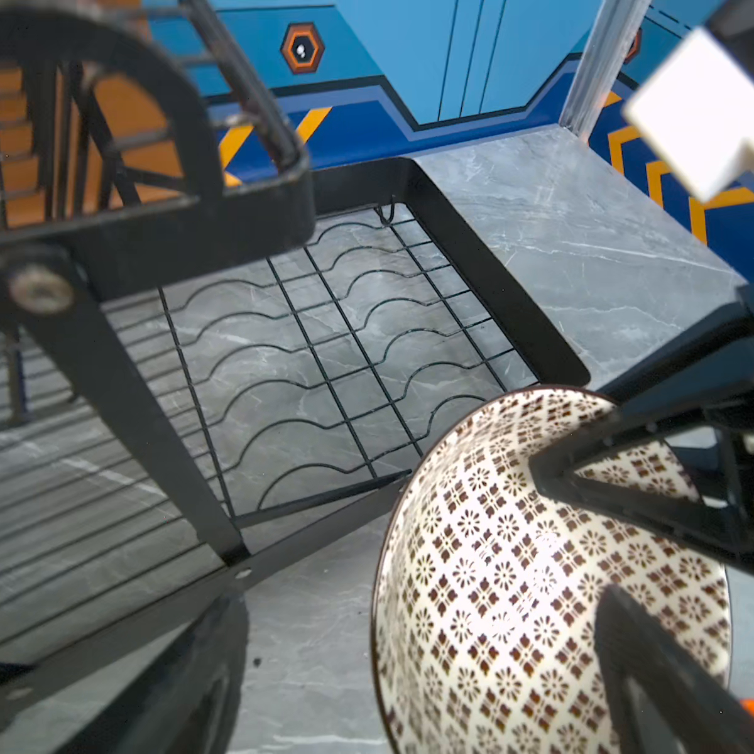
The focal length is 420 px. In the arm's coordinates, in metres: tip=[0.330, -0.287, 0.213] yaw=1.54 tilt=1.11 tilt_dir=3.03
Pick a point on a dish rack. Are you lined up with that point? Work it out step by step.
Dish rack: at (126, 388)
Going straight down, the gripper lands at: (400, 634)
Offset right in the picture ~ -0.071 m
Offset up in the picture ~ 0.040 m
Picture right, in the arm's axes = (cos(yaw), sin(yaw)) = (cos(1.54), sin(1.54)) = (0.031, 1.000)
Picture up, in the arm's axes = (-sin(yaw), cos(yaw)) = (-1.000, 0.031)
Move = offset right * picture right + offset up * picture up = -0.071 * (0.031, 1.000) + 0.040 * (-1.000, 0.031) = (-0.042, -0.070) m
Target = tip + move = (0.330, -0.287) + (-0.042, -0.070) = (0.288, -0.357) m
Length of the move = sqrt((-0.042)**2 + (-0.070)**2) = 0.082 m
Lined up (within 0.02 m)? 0.082 >= 0.02, so no
